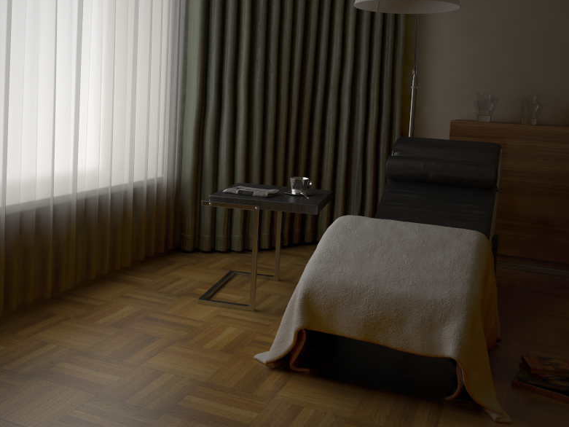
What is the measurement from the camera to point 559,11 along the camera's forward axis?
4.18m

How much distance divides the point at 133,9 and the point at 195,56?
592mm

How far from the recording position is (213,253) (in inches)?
159

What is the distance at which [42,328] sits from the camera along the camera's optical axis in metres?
2.66

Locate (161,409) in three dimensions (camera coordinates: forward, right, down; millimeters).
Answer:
(2082, -389, 614)

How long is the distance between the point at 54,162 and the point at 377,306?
155 centimetres

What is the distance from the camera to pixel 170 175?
3840 millimetres

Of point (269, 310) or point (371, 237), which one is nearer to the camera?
point (371, 237)

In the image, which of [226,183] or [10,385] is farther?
[226,183]

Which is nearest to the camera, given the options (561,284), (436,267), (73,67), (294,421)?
(294,421)

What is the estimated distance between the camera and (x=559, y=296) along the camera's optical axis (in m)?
3.61

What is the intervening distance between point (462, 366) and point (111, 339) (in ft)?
4.40

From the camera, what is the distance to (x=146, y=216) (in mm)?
3679

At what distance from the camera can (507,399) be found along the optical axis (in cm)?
233

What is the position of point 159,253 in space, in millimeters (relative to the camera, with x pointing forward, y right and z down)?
(3946, -767, 246)

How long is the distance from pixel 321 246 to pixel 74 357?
1010 mm

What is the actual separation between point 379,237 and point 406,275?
0.26 metres

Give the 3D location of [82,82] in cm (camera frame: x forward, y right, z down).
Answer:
(297, -96, -62)

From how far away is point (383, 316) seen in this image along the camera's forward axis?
2.24m

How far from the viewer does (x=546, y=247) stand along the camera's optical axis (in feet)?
13.2

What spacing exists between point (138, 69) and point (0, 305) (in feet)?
4.73

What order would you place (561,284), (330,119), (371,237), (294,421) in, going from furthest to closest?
(330,119), (561,284), (371,237), (294,421)

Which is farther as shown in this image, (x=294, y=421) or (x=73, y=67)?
(x=73, y=67)
